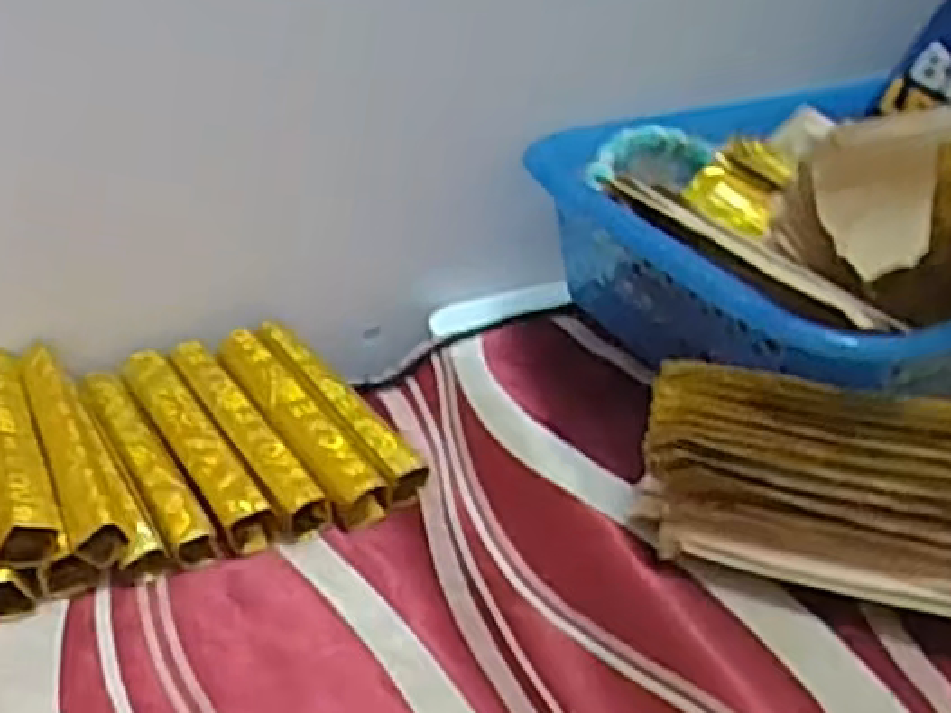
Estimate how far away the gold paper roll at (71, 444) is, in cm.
45.4
